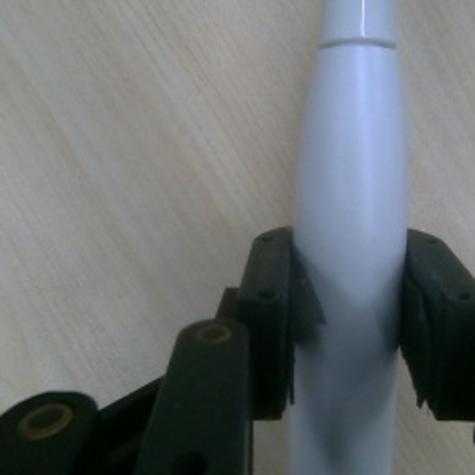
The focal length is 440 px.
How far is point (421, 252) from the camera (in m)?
0.09
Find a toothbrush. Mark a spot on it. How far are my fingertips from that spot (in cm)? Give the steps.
Where the fingertips would meet: at (337, 258), depth ~ 11.2 cm
Toothbrush: at (349, 234), depth ~ 8.4 cm
Ahead = object depth - fingertip depth = 8.4 - 11.2 = -2.8 cm
Right of the fingertips ~ 0.0 cm
Down from the fingertips ~ -0.6 cm
Total distance = sqrt(ahead**2 + right**2 + down**2) = sqrt((-2.8)**2 + 0.0**2 + (-0.6)**2) = 2.9 cm
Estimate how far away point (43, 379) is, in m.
0.13
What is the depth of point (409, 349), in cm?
8.8
